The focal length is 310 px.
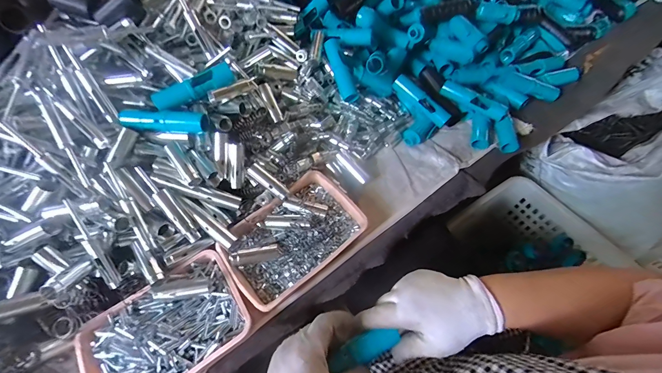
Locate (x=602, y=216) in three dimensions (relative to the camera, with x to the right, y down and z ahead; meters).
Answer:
(0.684, 0.076, 0.788)

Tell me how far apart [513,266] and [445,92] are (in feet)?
1.460

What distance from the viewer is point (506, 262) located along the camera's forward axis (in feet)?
2.417

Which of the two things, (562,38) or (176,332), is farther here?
(562,38)

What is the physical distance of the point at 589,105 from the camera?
692 mm

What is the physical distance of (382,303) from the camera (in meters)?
0.357

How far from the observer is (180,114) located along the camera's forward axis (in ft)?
1.501

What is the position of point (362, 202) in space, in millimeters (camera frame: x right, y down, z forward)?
(55, 27, 536)

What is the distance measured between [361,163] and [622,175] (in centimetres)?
57.6

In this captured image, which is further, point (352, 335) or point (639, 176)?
point (639, 176)

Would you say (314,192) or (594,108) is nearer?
(314,192)

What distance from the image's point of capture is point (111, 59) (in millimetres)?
480

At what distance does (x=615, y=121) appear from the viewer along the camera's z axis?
79.0 cm

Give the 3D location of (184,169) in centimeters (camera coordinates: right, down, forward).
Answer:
(-21.1, -2.5, 45.1)

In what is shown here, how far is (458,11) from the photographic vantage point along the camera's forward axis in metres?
0.622

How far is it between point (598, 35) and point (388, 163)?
1.836ft

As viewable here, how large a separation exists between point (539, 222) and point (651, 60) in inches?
18.42

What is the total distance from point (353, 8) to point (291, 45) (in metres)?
0.134

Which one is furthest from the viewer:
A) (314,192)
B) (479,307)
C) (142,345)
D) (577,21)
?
(577,21)

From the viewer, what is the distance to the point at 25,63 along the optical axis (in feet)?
1.352

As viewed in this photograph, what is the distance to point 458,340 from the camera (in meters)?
0.325

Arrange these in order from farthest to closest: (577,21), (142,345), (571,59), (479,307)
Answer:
1. (577,21)
2. (571,59)
3. (142,345)
4. (479,307)

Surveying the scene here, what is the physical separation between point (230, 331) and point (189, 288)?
0.261ft
